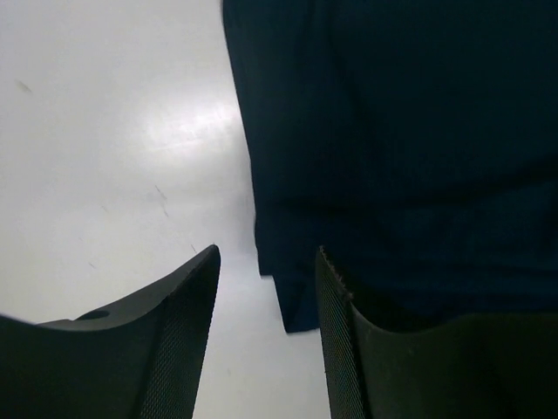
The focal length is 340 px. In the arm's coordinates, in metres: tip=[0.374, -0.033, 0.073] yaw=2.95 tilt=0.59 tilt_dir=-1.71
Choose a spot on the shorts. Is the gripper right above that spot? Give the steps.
Shorts: at (410, 148)
Going straight down, the gripper lands at: (273, 209)
Gap right in the picture ≈ 0.078 m
Gap up in the picture ≈ 0.039 m
Picture right, in the arm's axes = (cos(yaw), sin(yaw)) = (cos(2.95), sin(2.95)) = (-0.982, 0.190)
Picture up, in the arm's axes = (-sin(yaw), cos(yaw)) = (-0.190, -0.982)
Move = gap right * picture right + gap up * picture up = 0.078 * (-0.982, 0.190) + 0.039 * (-0.190, -0.982) = (-0.084, -0.023) m
Target = tip + move = (0.374, -0.033) + (-0.084, -0.023) = (0.290, -0.056) m
Distance to move = sqrt((-0.084)^2 + (-0.023)^2) = 0.087 m
Lined up (within 0.02 m)? 0.087 >= 0.02, so no
